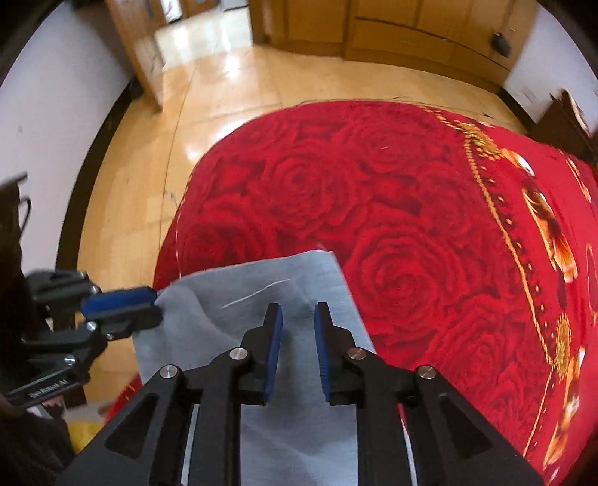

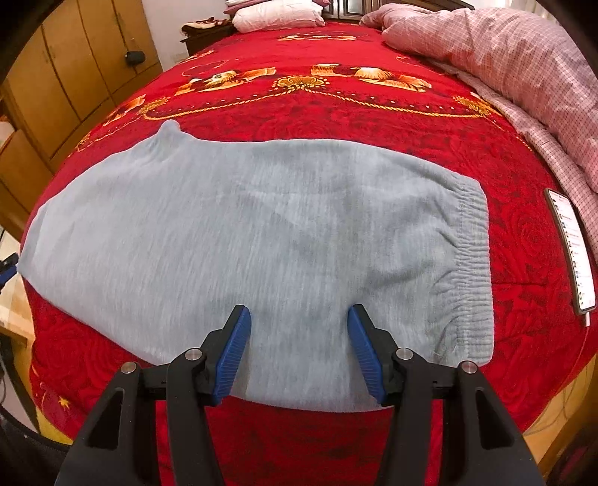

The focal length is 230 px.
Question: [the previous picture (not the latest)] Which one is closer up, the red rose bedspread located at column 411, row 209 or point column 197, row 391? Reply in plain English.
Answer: Point column 197, row 391 sits closer.

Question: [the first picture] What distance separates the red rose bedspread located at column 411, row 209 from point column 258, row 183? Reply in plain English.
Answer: Looks like 117 millimeters.

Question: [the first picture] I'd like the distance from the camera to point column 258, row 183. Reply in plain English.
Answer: Looks like 166 millimeters.

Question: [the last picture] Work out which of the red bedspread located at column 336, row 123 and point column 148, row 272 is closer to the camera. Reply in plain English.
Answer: Looks like point column 148, row 272.

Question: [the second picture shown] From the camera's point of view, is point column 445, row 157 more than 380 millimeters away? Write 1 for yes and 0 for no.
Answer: 0

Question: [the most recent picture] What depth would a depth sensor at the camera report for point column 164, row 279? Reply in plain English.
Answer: Looks like 135 millimeters.

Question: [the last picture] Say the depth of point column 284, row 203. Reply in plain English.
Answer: Estimated at 140 millimeters.

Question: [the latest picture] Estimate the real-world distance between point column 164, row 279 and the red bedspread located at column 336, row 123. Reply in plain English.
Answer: Best guess: 205 millimeters.

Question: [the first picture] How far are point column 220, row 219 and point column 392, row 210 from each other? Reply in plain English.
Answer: ~124 millimeters

